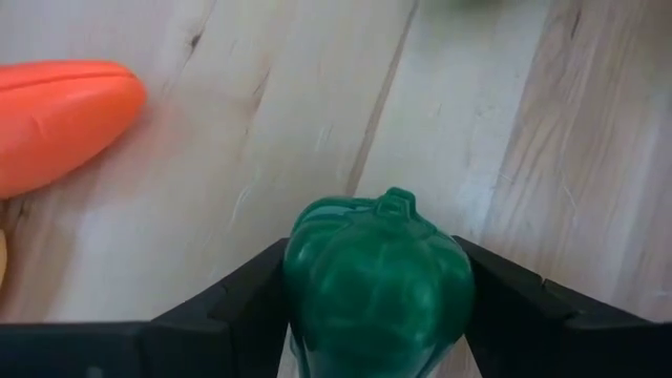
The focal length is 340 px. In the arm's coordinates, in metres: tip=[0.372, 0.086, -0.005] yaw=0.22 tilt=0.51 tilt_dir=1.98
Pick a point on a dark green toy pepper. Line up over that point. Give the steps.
Dark green toy pepper: at (378, 284)
Where the gripper would land: (370, 248)
Offset right in the picture ≈ 0.002 m
Offset up in the picture ≈ -0.007 m
Picture right, in the arm's axes = (cos(yaw), sin(yaw)) = (cos(0.22), sin(0.22)) = (0.976, 0.218)
Picture up, in the arm's axes = (-sin(yaw), cos(yaw)) = (-0.218, 0.976)
Move = offset right × picture right + offset up × picture up = 0.002 × (0.976, 0.218) + (-0.007) × (-0.218, 0.976) = (0.003, -0.006) m
Goal = tip + move = (0.372, 0.086) + (0.003, -0.006) = (0.375, 0.080) m
Distance to move = √(0.003² + (-0.006)²) = 0.007 m
Lined up already (within 0.02 m)? 0.007 < 0.02, so yes
